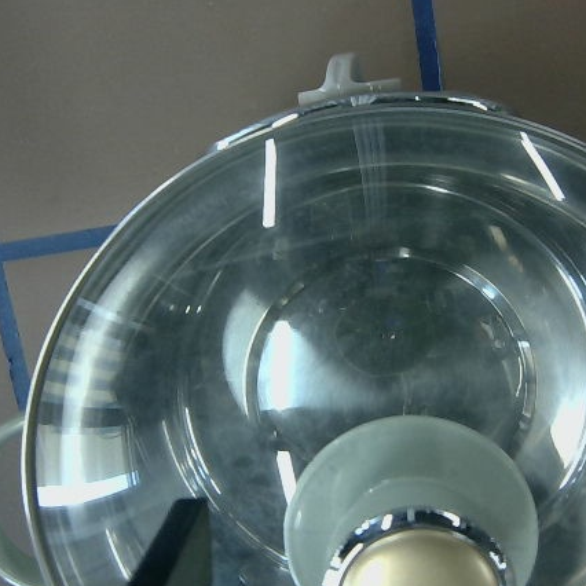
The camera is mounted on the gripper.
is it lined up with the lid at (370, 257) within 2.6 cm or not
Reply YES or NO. NO.
